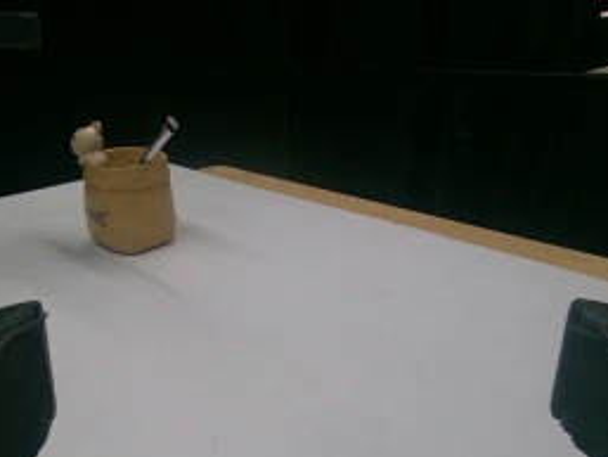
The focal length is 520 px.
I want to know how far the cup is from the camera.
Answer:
From the viewpoint of this photo, the cup is 42.0 centimeters away.
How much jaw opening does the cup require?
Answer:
The cup is roughly 7.2 centimeters across.
